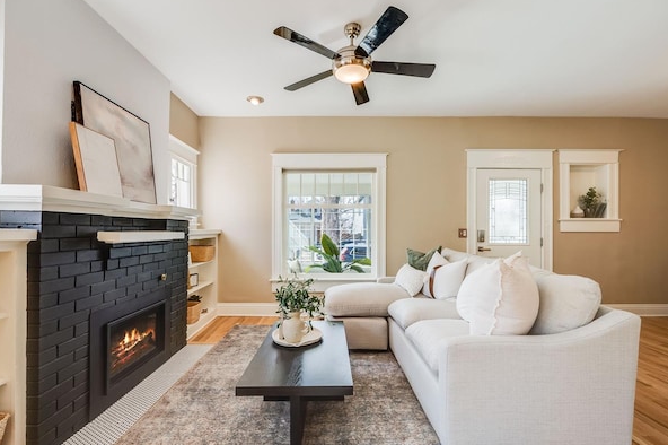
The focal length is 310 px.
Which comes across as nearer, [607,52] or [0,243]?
[0,243]

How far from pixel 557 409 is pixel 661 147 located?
4554mm

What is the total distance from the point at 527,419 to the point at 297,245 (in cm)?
318

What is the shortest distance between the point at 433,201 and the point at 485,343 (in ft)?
9.27

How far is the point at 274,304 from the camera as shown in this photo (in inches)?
161

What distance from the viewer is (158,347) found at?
2.59m

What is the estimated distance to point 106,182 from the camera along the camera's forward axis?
6.92ft

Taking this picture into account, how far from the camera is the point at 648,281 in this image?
13.5ft

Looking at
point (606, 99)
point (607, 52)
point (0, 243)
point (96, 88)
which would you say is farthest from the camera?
point (606, 99)

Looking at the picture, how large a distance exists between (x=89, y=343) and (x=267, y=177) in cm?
271

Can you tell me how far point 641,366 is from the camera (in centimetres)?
262

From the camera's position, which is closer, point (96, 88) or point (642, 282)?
point (96, 88)

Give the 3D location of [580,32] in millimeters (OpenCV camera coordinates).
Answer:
(1827, -1409, 2345)

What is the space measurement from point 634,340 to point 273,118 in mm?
3958

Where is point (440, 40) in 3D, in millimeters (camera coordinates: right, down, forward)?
(831, -1423, 2466)

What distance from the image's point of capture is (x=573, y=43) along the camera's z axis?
2.48m

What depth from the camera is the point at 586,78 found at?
10.0ft

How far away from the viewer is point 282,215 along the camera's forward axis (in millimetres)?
4185

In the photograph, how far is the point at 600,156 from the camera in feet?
13.5

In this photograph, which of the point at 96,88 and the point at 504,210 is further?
the point at 504,210

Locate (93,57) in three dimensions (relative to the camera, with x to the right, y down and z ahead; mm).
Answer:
(-1649, -1130, 2146)

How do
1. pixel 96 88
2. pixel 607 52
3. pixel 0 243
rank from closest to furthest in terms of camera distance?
pixel 0 243 → pixel 96 88 → pixel 607 52

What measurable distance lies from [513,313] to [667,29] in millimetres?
2519
